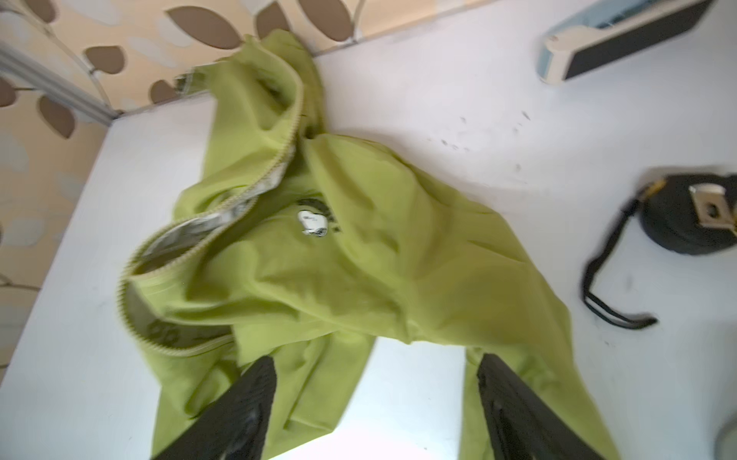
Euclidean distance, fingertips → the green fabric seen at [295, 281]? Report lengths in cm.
16.8
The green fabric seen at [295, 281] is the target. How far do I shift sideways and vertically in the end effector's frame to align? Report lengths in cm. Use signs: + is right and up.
(-7.5, -6.8)
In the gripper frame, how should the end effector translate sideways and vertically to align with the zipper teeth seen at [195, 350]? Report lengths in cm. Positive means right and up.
(-16.5, -11.6)
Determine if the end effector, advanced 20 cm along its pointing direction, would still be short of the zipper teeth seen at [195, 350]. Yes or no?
No
